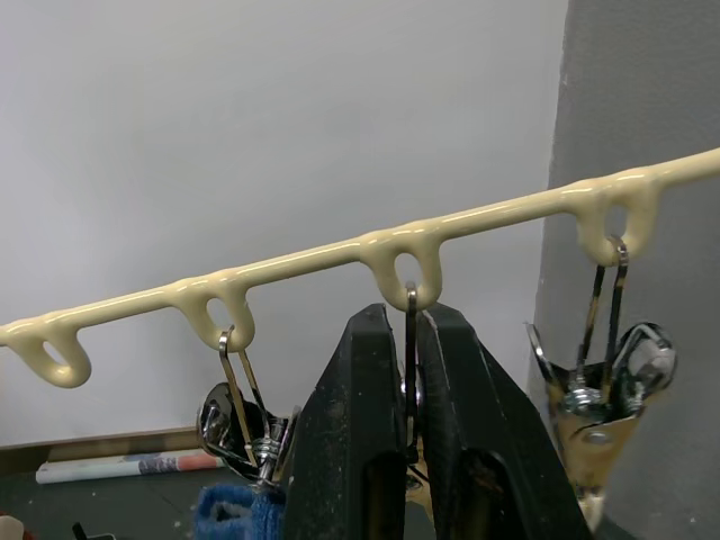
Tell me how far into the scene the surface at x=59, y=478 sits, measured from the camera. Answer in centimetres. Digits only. 94.4
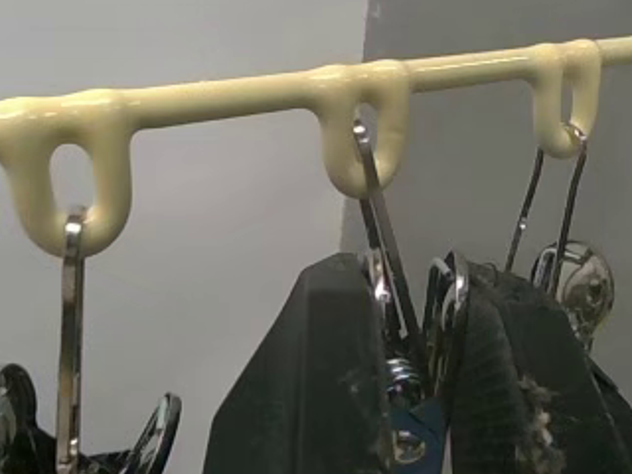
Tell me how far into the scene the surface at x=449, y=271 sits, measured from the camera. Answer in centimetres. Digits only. 9.6
